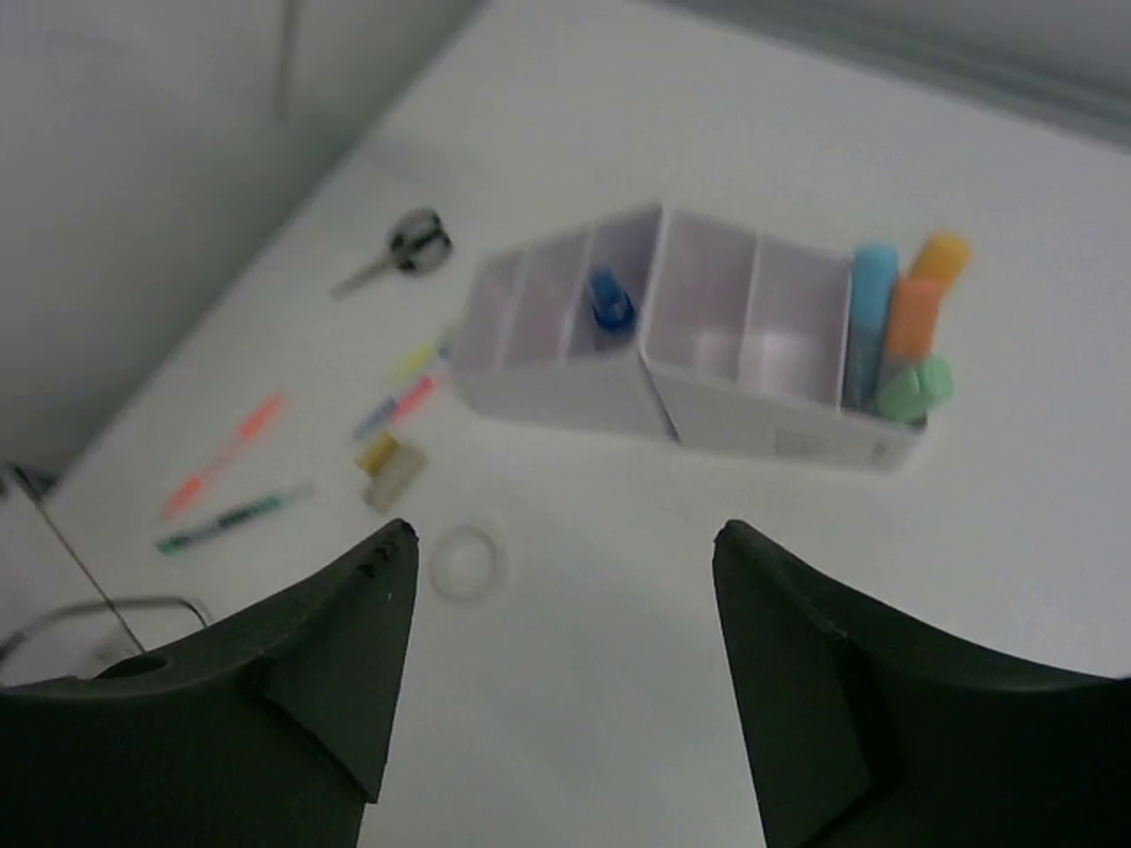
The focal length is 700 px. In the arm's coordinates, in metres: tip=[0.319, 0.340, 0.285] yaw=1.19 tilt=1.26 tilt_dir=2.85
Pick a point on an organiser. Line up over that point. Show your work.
Organiser: pixel (732, 361)
Spot straight below the gripper: (705, 657)
Gap right in the image ≈ 0.037 m
Gap up in the image ≈ 0.137 m
Image right, in the arm's axes = (cos(yaw), sin(yaw)) = (cos(1.19), sin(1.19)) = (0.372, 0.928)
Image up, in the arm's axes = (-sin(yaw), cos(yaw)) = (-0.928, 0.372)
Move = gap right × image right + gap up × image up = 0.037 × (0.372, 0.928) + 0.137 × (-0.928, 0.372) = (-0.113, 0.085) m
Goal = tip + move = (0.319, 0.340) + (-0.113, 0.085) = (0.206, 0.425) m
Distance to move = √((-0.113)² + 0.085²) = 0.141 m
Lined up before moving (within 0.02 m)? 0.141 ≥ 0.02, so no
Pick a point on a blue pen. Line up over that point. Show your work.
Blue pen: pixel (877, 260)
Spot straight below the gripper: (705, 657)
Gap right in the image ≈ 0.116 m
Gap up in the image ≈ 0.186 m
Image right, in the arm's axes = (cos(yaw), sin(yaw)) = (cos(1.19), sin(1.19)) = (0.372, 0.928)
Image up, in the arm's axes = (-sin(yaw), cos(yaw)) = (-0.928, 0.372)
Move = gap right × image right + gap up × image up = 0.116 × (0.372, 0.928) + 0.186 × (-0.928, 0.372) = (-0.129, 0.177) m
Goal = tip + move = (0.319, 0.340) + (-0.129, 0.177) = (0.190, 0.517) m
Distance to move = √((-0.129)² + 0.177²) = 0.219 m
Lined up before moving (within 0.02 m)? 0.219 ≥ 0.02, so no
